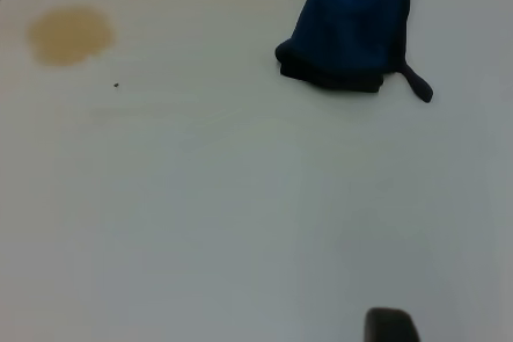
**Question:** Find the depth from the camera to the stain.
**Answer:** 63 centimetres

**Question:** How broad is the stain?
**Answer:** 7 centimetres

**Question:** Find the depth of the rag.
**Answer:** 61 centimetres

